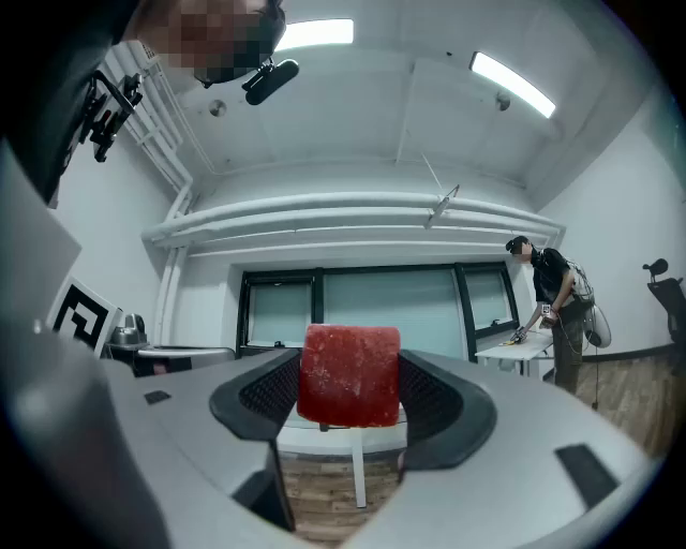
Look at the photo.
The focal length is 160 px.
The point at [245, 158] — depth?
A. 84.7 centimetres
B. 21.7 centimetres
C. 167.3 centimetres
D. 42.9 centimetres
C.

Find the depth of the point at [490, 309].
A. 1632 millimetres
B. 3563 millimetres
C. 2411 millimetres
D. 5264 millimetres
A.

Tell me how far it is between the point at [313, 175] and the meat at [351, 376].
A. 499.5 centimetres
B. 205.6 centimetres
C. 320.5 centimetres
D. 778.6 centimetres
B.

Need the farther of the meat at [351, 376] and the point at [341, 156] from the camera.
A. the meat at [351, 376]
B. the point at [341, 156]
B.

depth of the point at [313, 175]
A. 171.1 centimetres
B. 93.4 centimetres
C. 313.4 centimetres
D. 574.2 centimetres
A.

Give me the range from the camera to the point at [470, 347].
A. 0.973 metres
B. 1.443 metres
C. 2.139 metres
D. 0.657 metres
B.

